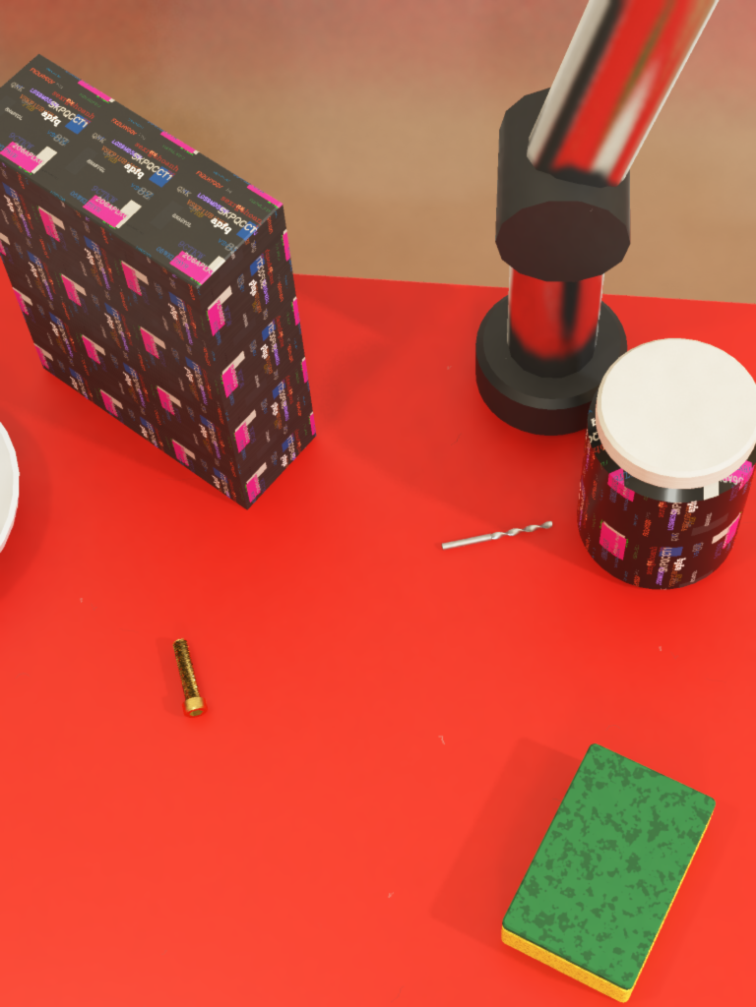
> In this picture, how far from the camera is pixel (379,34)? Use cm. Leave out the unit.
99.8
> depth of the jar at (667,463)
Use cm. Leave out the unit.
81.3
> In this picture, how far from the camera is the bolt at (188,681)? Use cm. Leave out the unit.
89.1
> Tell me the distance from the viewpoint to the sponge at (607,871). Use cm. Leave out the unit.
81.2
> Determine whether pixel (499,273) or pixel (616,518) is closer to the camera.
pixel (616,518)
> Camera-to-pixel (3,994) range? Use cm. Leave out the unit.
82.7
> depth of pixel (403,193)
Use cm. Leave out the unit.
112.0
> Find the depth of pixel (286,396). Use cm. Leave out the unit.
90.8
